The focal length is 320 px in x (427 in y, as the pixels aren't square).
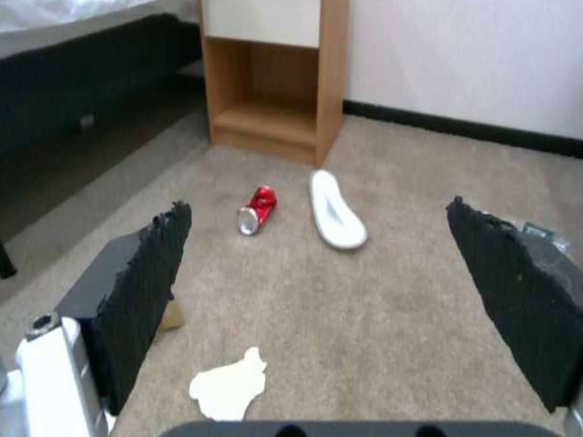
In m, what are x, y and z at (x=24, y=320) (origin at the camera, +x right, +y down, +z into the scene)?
(-0.505, 0.145, 0.602)

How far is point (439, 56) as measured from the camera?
1092 mm

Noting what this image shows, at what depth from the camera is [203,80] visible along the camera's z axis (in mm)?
1499

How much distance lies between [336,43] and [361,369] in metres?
0.751

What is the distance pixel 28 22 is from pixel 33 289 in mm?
389

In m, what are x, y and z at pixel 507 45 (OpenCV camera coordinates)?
(0.696, -0.417, 1.001)

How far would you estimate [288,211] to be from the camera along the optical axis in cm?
83.9

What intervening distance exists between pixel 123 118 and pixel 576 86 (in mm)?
1592

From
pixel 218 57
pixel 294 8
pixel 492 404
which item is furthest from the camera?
pixel 218 57

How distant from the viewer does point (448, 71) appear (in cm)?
109.7

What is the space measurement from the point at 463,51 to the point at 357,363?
3.053 ft

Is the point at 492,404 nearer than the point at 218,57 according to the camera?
Yes

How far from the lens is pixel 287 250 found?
28.73 inches

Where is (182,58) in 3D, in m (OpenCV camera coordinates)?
(-0.356, -0.396, 1.038)

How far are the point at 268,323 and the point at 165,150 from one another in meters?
0.699

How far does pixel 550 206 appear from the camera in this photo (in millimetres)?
859

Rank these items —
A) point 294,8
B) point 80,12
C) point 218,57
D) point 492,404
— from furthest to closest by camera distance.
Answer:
point 218,57
point 294,8
point 80,12
point 492,404

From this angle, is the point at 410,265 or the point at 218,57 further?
the point at 218,57

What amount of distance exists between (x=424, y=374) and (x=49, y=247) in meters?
0.831

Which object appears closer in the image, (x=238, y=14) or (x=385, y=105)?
(x=238, y=14)

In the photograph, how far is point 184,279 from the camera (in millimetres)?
672

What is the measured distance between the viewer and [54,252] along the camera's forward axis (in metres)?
0.734

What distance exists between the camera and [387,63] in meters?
1.169
